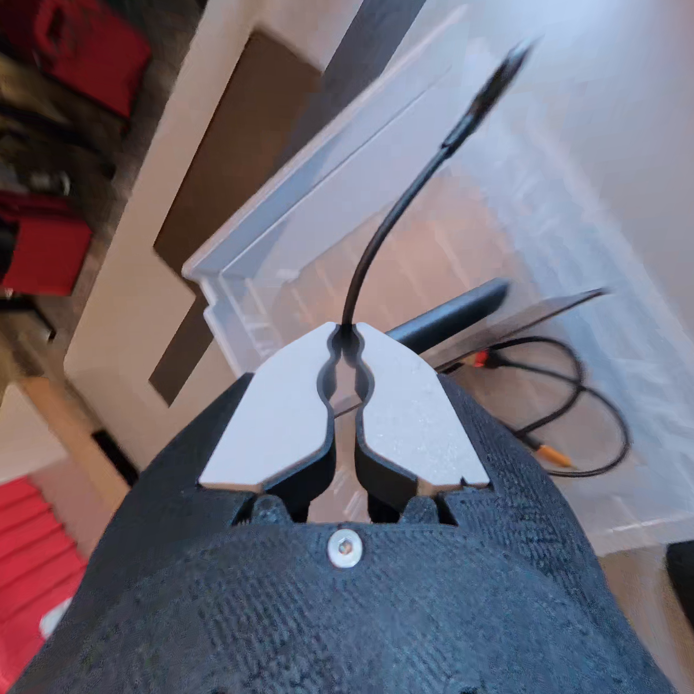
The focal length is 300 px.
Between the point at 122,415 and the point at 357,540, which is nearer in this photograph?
the point at 357,540

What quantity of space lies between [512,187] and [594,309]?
0.087m

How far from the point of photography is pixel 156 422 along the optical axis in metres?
0.394

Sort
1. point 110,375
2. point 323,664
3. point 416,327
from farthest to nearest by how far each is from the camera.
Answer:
point 110,375 → point 416,327 → point 323,664

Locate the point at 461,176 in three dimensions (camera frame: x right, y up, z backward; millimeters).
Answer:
(88, 132, -227)

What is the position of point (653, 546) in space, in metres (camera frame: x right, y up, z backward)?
(0.221, -0.144, -0.214)

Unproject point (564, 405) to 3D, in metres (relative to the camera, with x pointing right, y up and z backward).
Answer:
(0.160, -0.042, -0.218)

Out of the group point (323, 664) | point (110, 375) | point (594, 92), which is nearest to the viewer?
point (323, 664)

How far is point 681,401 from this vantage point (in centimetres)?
13.8

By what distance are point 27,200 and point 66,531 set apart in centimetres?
165.5

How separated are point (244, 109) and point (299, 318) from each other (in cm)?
21.0

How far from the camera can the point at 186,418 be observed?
14.66 inches

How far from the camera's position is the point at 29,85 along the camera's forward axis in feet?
4.879

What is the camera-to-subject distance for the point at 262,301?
0.254 m

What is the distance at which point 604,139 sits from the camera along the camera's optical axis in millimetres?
195

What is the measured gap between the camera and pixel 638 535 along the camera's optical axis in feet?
0.575

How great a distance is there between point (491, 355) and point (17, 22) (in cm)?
190.8

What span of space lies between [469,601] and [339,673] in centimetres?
2.1

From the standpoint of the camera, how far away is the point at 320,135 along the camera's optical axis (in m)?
0.159

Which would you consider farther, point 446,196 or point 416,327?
point 446,196

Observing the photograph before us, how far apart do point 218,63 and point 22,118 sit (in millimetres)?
1619

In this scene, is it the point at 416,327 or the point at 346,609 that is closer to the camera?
the point at 346,609

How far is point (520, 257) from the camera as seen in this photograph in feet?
0.723
